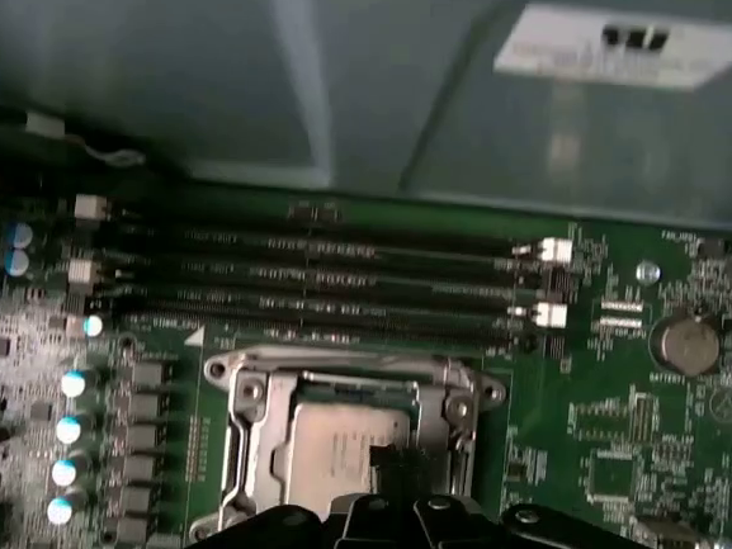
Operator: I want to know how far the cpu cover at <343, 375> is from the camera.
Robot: Its depth is about 17.0 centimeters.
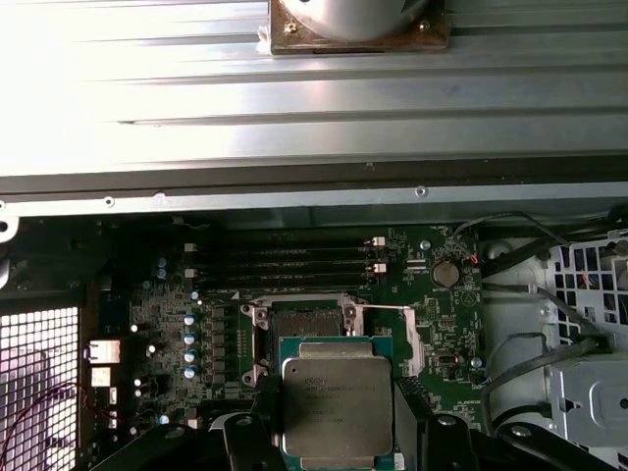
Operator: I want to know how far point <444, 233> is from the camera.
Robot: Its depth is about 31.9 centimeters.
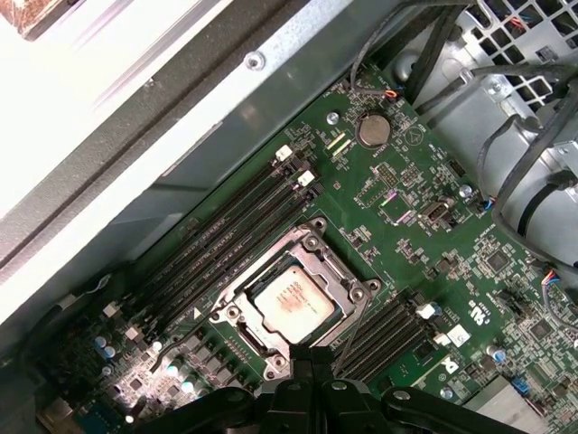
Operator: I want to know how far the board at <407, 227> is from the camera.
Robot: Its depth is about 24.1 centimeters.
